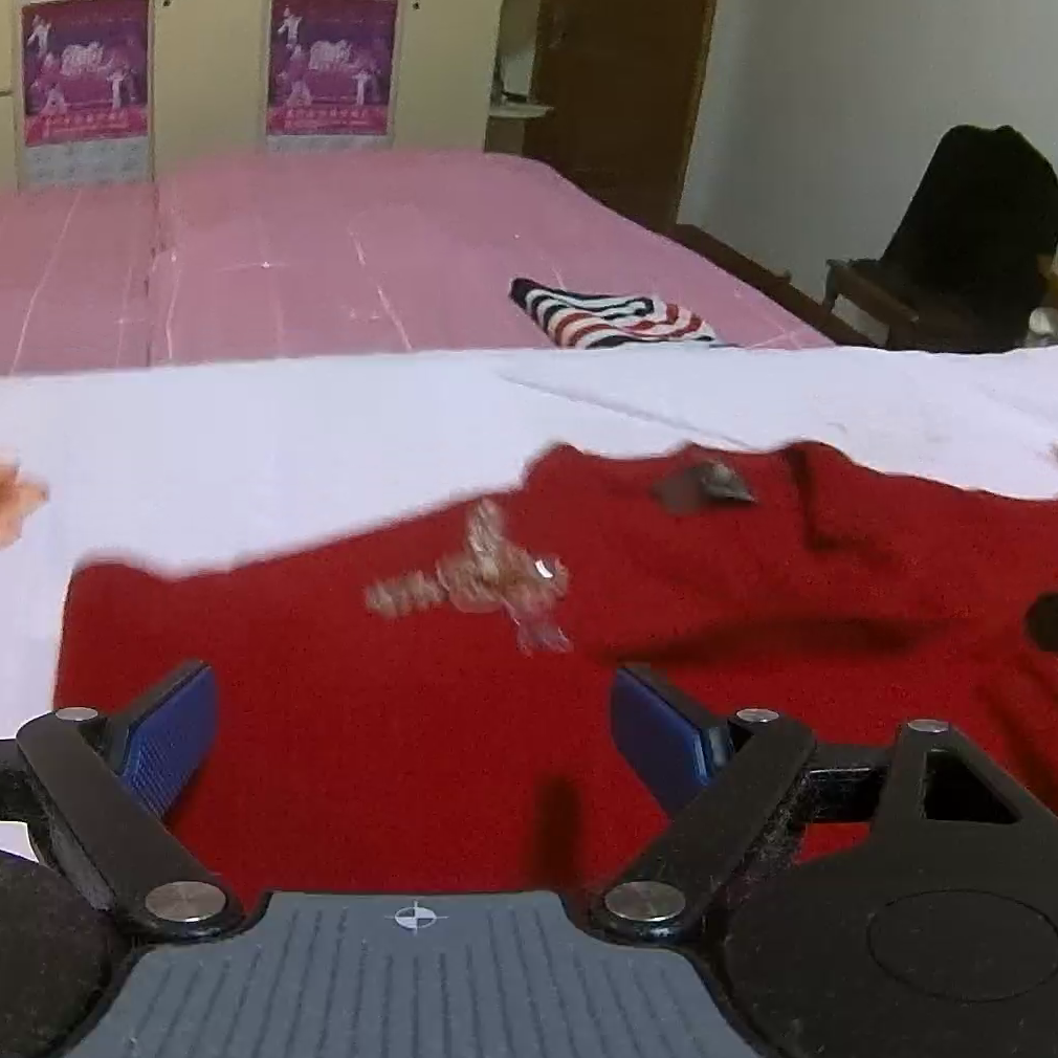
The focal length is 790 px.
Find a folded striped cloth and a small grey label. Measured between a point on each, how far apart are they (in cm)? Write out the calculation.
Folded striped cloth: pixel (616, 314), depth ≈ 101.8 cm
Small grey label: pixel (705, 487), depth ≈ 28.8 cm
Gap across the image ≈ 28.6 cm
Depth gap = 101.8 - 28.8 = 73.0 cm
Total distance = √(gap across the image² + depth gap²) = √(28.6² + 73.0²) = 78.4 cm
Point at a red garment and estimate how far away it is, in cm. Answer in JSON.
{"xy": [417, 759], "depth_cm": 18.5}
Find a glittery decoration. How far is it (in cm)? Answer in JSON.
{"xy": [480, 581], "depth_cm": 24.2}
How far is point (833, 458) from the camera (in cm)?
29.7
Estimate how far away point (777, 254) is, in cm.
286.8
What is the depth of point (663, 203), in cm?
322.4
